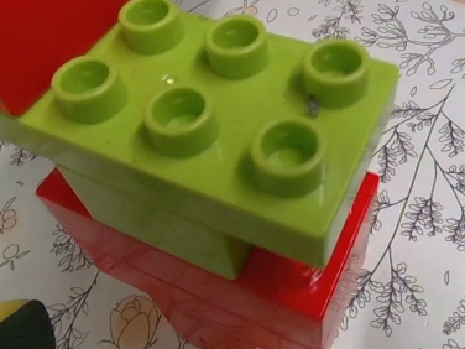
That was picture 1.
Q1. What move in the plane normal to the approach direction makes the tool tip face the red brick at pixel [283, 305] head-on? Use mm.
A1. Left: 0 millimeters, then up: 11 millimeters

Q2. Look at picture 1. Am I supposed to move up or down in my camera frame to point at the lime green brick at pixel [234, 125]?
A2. Up

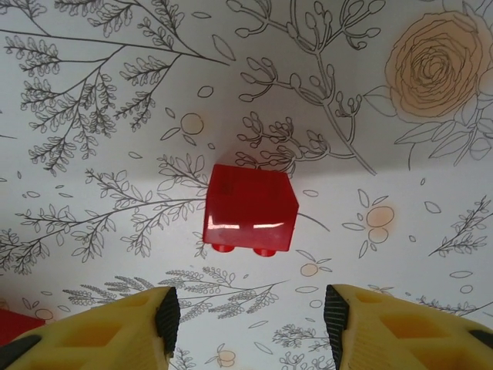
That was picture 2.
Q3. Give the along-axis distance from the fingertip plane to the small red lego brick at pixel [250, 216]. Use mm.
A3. 17 millimeters

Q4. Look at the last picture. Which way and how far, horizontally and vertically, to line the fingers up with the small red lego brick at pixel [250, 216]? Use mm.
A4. Left: 0 millimeters, then up: 20 millimeters

